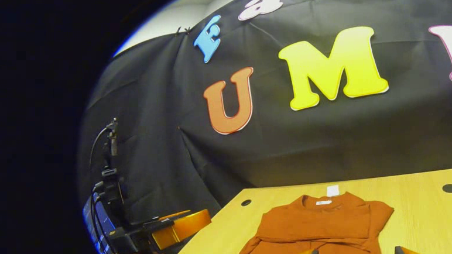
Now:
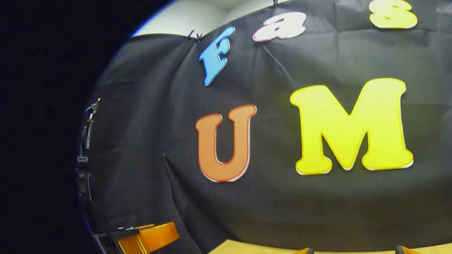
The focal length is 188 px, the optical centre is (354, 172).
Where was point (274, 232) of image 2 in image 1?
[281, 167]
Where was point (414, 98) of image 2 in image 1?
[383, 39]
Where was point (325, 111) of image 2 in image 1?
[308, 59]
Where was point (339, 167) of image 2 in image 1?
[325, 99]
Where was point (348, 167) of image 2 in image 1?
[332, 97]
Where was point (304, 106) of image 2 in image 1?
[290, 59]
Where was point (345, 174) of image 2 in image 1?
[331, 103]
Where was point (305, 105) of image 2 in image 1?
[291, 57]
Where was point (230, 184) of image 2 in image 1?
[239, 133]
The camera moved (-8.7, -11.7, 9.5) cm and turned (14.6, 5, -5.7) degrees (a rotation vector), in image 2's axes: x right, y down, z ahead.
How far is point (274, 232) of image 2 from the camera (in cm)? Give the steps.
Match in image 1: (281, 167)
Lens distortion: too large to triangulate
Depth ~ 60.3 cm
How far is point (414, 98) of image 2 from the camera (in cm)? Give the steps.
Match in image 1: (383, 39)
Lens distortion: too large to triangulate
Depth ~ 50.9 cm
